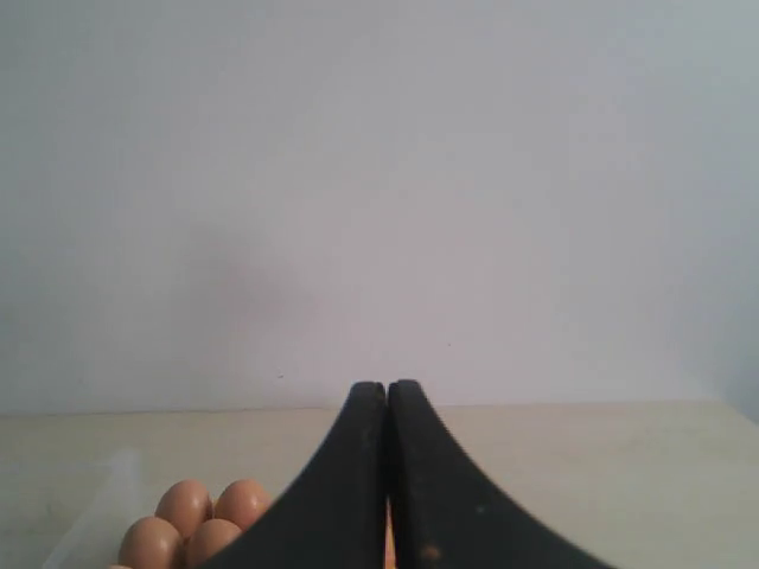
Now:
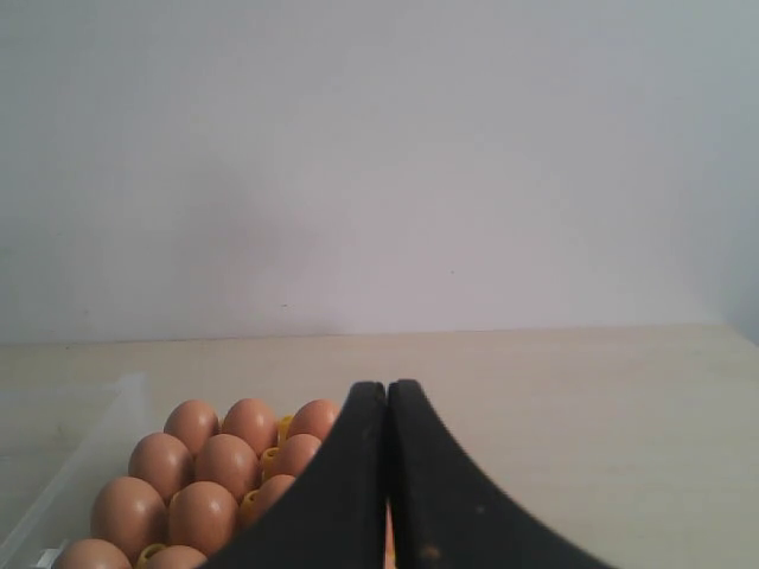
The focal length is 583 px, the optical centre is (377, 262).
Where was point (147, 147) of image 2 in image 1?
[153, 224]
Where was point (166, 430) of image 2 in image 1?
[158, 514]
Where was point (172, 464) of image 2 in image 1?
[163, 549]
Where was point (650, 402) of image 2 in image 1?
[650, 484]
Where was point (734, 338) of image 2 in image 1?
[733, 416]
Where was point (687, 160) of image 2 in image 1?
[676, 240]
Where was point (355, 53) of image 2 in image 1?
[355, 138]
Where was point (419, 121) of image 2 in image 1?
[416, 201]
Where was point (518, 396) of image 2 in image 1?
[517, 477]
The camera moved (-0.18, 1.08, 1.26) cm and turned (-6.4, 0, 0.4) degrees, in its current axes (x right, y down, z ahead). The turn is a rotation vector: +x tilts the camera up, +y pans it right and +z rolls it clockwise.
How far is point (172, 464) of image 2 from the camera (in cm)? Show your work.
Match in image 1: (163, 549)
Lens distortion: small
With the camera's turn undone = (163, 549) rotated by (6.4, 0, -0.4) degrees = (175, 473)
Parallax in y = 473 − 464 = 9 px, too small to triangulate
Depth ≈ 39.8 cm
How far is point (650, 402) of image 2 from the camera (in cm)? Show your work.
Match in image 1: (650, 484)
Lens distortion: small
With the camera's turn undone = (650, 484) rotated by (6.4, 0, -0.4) degrees = (642, 410)
Parallax in x = 642 − 650 = -8 px, too small to triangulate
Depth ≈ 56.7 cm
